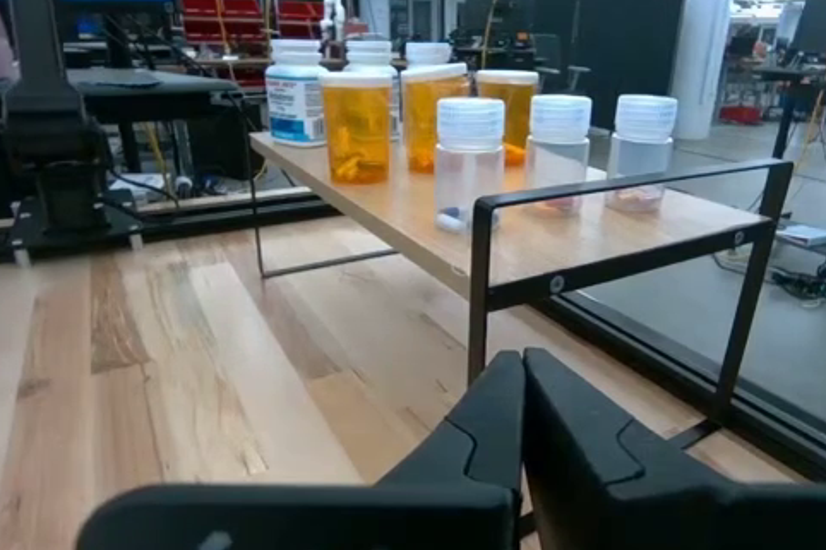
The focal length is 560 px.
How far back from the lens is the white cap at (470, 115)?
The camera is 25.8 centimetres from the white cap at (470, 115).

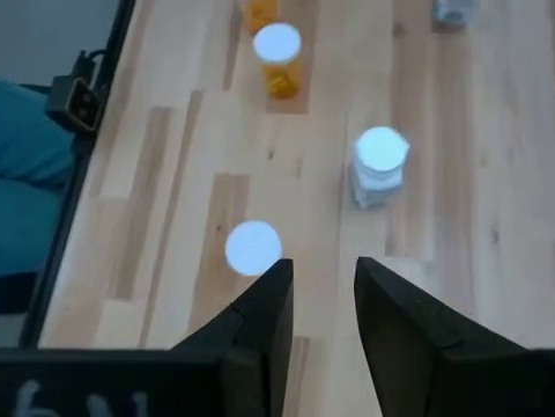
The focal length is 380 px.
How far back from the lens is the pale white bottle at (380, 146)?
The camera is 30.0 centimetres from the pale white bottle at (380, 146).

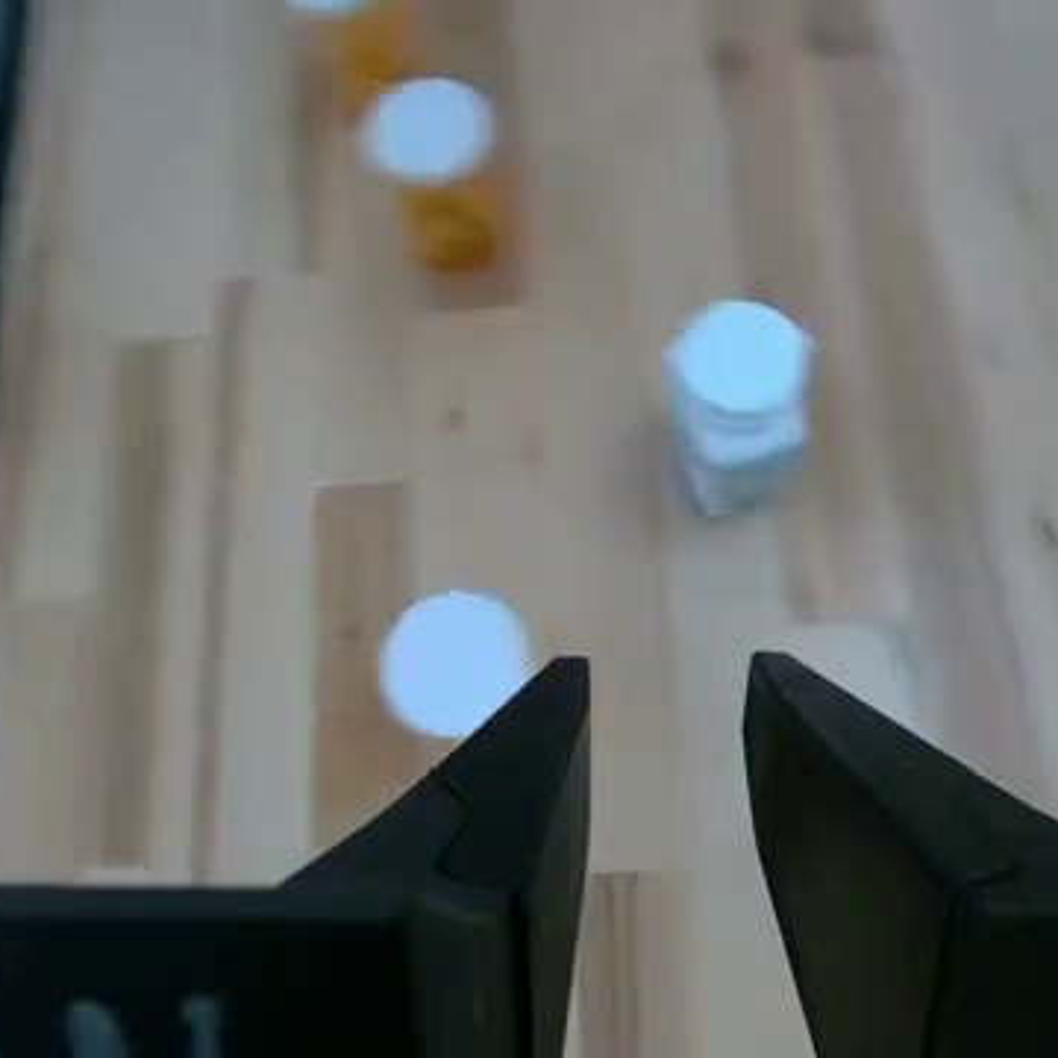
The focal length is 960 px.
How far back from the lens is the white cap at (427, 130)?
The camera is 35.3 centimetres from the white cap at (427, 130).

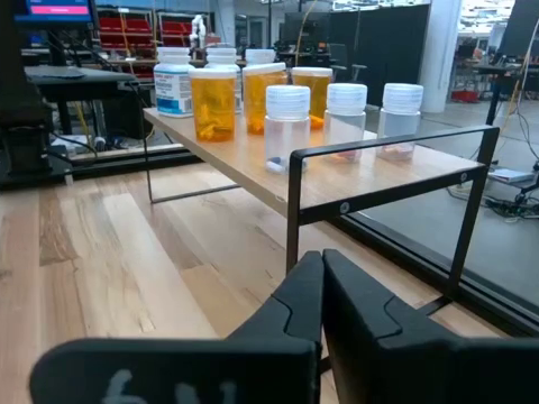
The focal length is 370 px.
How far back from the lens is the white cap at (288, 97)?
The camera is 25.8 centimetres from the white cap at (288, 97).

